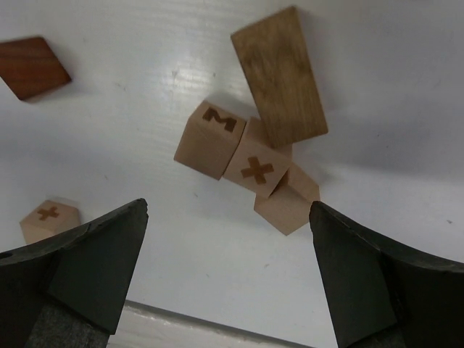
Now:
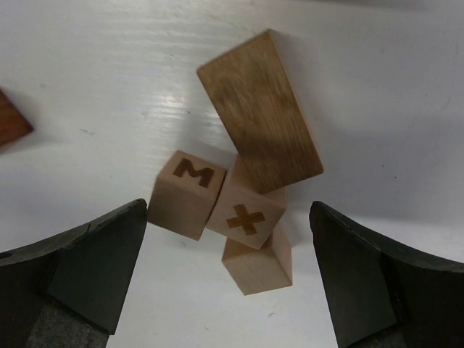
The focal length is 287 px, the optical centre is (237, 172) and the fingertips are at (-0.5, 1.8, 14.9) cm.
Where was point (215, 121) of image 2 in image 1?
[237, 84]
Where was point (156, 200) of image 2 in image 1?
[186, 140]
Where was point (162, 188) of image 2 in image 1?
[192, 129]
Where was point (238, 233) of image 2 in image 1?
[250, 182]
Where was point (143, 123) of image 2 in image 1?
[172, 82]
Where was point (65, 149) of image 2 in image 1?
[99, 101]
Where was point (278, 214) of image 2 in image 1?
[285, 166]
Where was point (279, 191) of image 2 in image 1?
[289, 146]
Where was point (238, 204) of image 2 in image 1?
[251, 156]
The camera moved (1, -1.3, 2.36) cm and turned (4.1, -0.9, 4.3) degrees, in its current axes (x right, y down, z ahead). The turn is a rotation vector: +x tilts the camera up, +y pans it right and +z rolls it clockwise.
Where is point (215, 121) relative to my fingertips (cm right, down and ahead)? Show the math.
Match in image 1: (237, 84)
Lens distortion: small
Without the rotation = (237, 84) rotated by (-4.1, 0.9, -4.3) degrees = (236, 106)
Shift in x = 236 - 215 = 21 px
Pixels from centre = 236 - 237 = -1 px
Depth = (focal length * move right - pixels from centre * move ahead) / shift = (287 * 1 - (-1) * 2.36) / 21 = (287 - (-2.36)) / 21 = 289.36 / 21 = 13.8 cm
Right of the camera = (x - centre x) * depth / focal length = (215 - 237) * 13.8 / 287 = -1.1 cm
Down from the camera = (y - centre y) * depth / focal length = (121 - 172) * 13.8 / 287 = -2.5 cm
Offset = (right, down, depth) - fingertips = (-1.1, -2.5, 13.8) - (-0.5, 1.8, 14.9) = (-0.6, -4.3, -1.1) cm
Would the fingertips close on that exact spot? no
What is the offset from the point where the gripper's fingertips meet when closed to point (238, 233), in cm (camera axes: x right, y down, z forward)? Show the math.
Match in image 1: (250, 182)
Lens distortion: small
Without the rotation = (250, 182) rotated by (-4.1, 0.9, -4.3) degrees = (256, 201)
Shift in y = 201 - 233 = -32 px
Pixels from centre = 201 - 172 = 29 px
Depth = (focal length * move down - pixels from centre * move ahead) / shift = (287 * (-1.3) - 29 * 2.36) / (-32) = (-373.1 - 68.44) / (-32) = -441.54 / (-32) = 13.8 cm
Right of the camera = (x - centre x) * depth / focal length = (238 - 237) * 13.8 / 287 = 0.0 cm
Down from the camera = (y - centre y) * depth / focal length = (233 - 172) * 13.8 / 287 = 2.9 cm
Offset = (right, down, depth) - fingertips = (0.0, 2.9, 13.8) - (-0.5, 1.8, 14.9) = (0.5, 1.1, -1.1) cm
Would the fingertips close on that exact spot? yes
